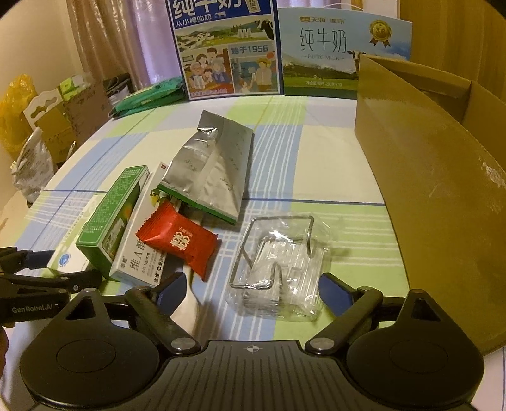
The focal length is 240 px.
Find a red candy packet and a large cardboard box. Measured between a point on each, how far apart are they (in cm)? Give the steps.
Red candy packet: pixel (167, 231), depth ≈ 18.6 cm
Large cardboard box: pixel (429, 129), depth ≈ 12.0 cm
Gap across the image ≈ 20.3 cm
Depth gap = 18.6 - 12.0 = 6.6 cm
Straight-line distance = sqrt(gap across the image^2 + depth gap^2) = sqrt(20.3^2 + 6.6^2) = 21.3 cm
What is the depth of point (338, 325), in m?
0.066
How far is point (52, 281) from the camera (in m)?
0.129
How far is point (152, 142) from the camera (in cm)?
38.5
